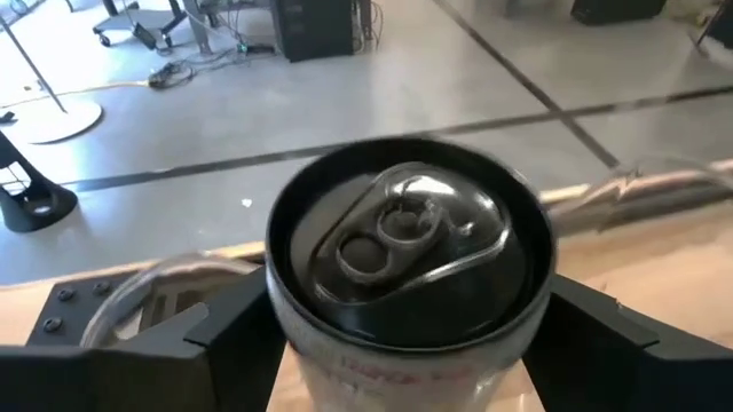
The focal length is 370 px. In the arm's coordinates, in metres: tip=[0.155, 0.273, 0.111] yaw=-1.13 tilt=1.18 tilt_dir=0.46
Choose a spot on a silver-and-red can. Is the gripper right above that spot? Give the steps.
Silver-and-red can: pixel (410, 239)
Going straight down, the gripper lands at: (403, 273)
Gap right in the image: about 0.000 m
Gap up in the image: about -0.014 m (measured parallel to the ground, though from here the point appears above the landing spot)
Image right, in the arm's axes = (cos(yaw), sin(yaw)) = (cos(-1.13), sin(-1.13)) = (0.427, -0.904)
Image up, in the arm's axes = (-sin(yaw), cos(yaw)) = (0.904, 0.427)
Move = gap right * image right + gap up * image up = 0.000 * (0.427, -0.904) + (-0.014) * (0.904, 0.427) = (-0.013, -0.006) m
New position = tip + move = (0.155, 0.273) + (-0.013, -0.006) = (0.142, 0.267) m
Length of the move = sqrt((-0.013)^2 + (-0.006)^2) = 0.014 m
Lined up (within 0.02 m)? 0.014 < 0.02, so yes
